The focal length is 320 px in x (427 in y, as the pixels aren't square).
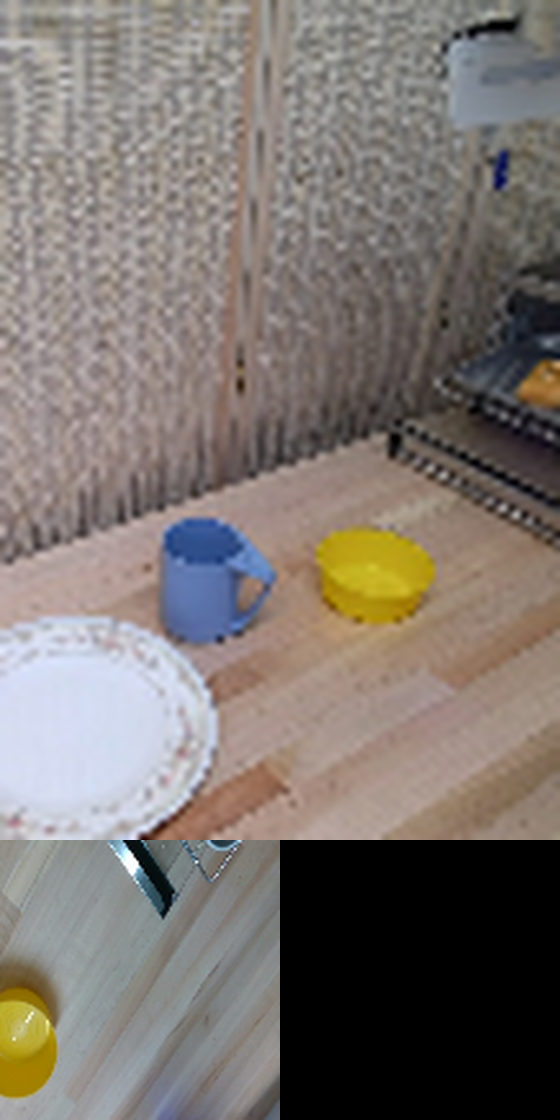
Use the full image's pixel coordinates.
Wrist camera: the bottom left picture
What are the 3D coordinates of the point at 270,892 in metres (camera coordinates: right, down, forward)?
(0.199, -0.099, 0.486)

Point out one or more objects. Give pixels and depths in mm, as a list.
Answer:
- yellow bowl [13,1044]: 490 mm

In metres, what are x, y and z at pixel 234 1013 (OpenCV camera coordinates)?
(0.161, 0.042, 0.542)

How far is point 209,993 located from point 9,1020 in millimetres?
315

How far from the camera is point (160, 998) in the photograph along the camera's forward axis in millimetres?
511

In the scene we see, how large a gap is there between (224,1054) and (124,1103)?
189mm

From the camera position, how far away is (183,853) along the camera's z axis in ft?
1.462

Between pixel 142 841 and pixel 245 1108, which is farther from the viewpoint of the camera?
pixel 245 1108

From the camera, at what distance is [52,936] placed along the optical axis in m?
0.443

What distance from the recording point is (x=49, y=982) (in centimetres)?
46.7

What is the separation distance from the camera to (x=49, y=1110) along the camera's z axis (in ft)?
1.789

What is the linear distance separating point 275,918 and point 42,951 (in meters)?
0.357

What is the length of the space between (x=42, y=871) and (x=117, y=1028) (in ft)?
0.703

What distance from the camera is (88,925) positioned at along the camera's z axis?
44.8 centimetres

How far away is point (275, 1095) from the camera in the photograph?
61.5 cm

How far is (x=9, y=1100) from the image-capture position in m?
0.525
